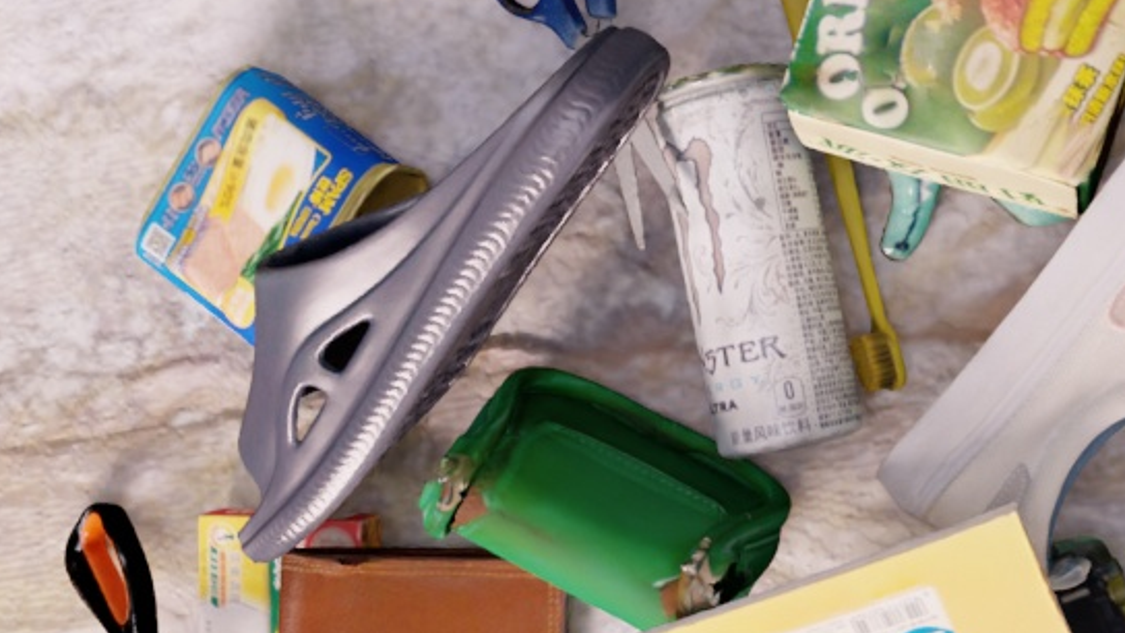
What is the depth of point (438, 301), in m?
0.691
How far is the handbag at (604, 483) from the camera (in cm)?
73.4
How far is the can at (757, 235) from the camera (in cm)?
74.1
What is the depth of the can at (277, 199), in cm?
79.7
